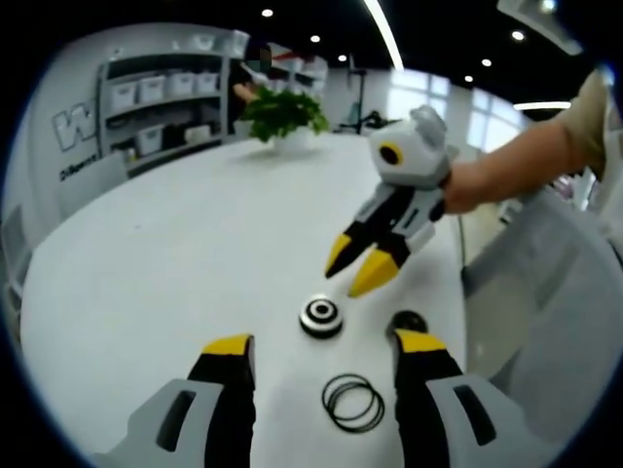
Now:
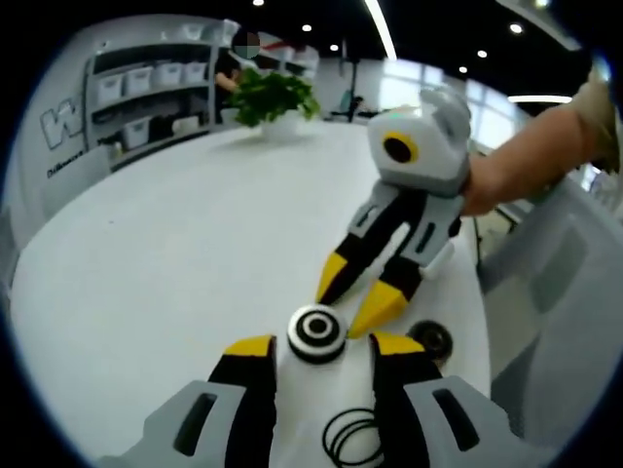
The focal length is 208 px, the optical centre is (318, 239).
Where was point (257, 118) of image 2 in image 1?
[270, 133]
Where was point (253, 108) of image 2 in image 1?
[266, 124]
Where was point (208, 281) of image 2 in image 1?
[235, 278]
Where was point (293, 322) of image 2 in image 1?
[303, 306]
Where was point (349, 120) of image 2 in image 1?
[358, 131]
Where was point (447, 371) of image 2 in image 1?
hidden
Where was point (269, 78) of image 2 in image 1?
[280, 96]
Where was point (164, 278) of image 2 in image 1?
[195, 275]
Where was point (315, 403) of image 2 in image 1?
[318, 368]
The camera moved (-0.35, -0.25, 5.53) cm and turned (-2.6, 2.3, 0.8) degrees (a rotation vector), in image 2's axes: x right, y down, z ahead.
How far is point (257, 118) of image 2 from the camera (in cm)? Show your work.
In image 1: (270, 133)
Lens distortion: too large to triangulate
Depth ≈ 62.8 cm
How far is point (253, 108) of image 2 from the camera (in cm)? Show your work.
In image 1: (266, 124)
Lens distortion: too large to triangulate
Depth ≈ 59.7 cm
